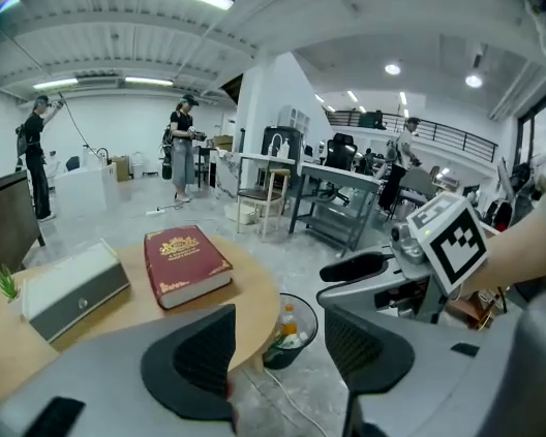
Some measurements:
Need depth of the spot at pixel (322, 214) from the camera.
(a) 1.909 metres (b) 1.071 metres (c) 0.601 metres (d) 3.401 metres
a

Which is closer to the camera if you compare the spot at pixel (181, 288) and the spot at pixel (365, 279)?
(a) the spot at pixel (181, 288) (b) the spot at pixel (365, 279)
b

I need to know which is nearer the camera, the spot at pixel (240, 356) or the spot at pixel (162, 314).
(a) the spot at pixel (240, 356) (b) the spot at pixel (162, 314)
a

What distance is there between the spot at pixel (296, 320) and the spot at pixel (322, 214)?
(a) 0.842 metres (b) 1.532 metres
b

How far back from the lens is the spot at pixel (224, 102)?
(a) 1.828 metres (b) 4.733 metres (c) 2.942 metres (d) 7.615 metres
b

